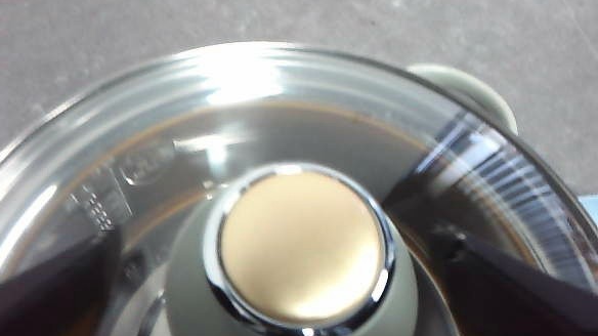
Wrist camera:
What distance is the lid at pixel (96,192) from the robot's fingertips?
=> 9.4 centimeters
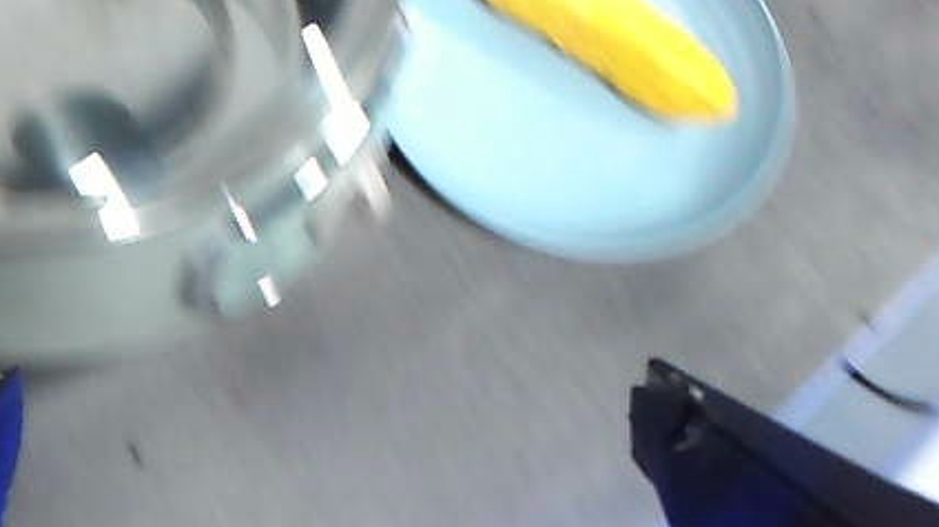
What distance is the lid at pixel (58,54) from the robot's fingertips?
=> 30.8 centimeters
